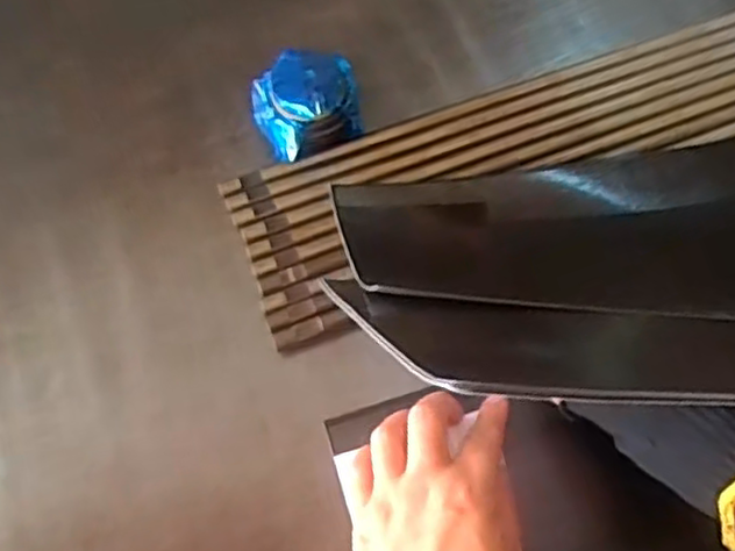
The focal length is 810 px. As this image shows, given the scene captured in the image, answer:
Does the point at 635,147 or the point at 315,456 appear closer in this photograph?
the point at 315,456

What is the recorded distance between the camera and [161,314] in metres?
0.539

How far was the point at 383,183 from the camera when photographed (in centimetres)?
53.3

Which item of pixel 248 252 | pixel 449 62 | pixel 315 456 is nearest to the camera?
pixel 315 456

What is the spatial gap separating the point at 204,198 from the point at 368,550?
270mm

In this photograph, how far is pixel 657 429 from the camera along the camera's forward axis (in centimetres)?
38.5

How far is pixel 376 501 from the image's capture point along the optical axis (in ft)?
1.429

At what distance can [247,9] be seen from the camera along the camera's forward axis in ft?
2.110

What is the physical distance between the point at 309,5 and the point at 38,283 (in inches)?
11.46

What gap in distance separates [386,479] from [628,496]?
6.91 inches

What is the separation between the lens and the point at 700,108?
1.810 feet

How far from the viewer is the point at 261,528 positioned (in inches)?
18.51

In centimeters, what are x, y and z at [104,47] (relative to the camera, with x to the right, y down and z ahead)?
(-21.0, -18.2, 64.8)

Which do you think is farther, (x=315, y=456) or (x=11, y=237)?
(x=11, y=237)

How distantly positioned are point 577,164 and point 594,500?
0.724ft

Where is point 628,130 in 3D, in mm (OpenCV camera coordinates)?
(180, -100, 549)

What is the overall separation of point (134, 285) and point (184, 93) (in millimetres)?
158

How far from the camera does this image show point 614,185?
1.713 feet

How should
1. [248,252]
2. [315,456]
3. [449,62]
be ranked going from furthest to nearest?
[449,62] → [248,252] → [315,456]

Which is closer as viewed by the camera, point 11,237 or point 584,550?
point 584,550

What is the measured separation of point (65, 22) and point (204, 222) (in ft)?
0.792

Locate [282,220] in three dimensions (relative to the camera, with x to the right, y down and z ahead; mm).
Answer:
(-57, -37, 543)

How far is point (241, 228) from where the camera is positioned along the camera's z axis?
0.543 metres
